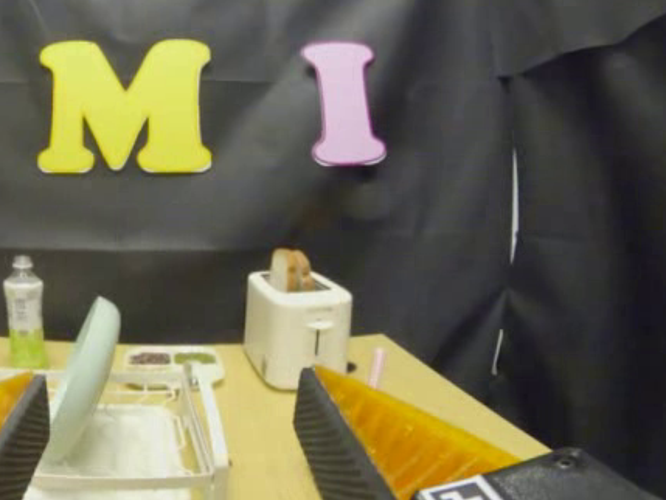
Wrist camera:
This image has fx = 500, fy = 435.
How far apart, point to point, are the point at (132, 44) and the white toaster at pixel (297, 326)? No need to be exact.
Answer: 0.71 meters
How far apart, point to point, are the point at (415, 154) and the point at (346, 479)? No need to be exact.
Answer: 1.03 meters
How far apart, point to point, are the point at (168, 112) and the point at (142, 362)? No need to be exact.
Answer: 0.55 meters
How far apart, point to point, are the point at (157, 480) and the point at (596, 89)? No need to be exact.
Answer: 0.96 meters
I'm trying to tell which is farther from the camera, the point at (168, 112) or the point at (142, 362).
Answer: The point at (168, 112)
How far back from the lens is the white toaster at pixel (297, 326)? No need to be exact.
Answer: 0.69 meters
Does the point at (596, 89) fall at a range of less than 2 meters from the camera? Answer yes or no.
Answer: Yes
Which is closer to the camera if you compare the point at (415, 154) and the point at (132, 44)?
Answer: The point at (132, 44)
